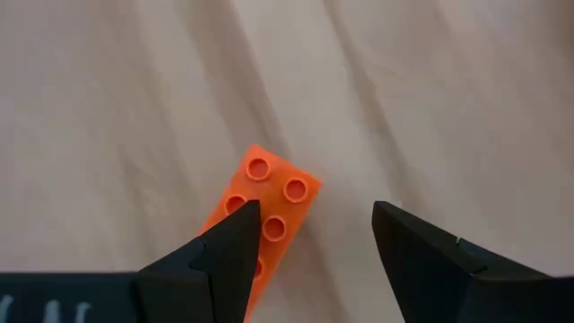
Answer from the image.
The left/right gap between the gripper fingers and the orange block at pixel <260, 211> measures 2.0cm to the left.
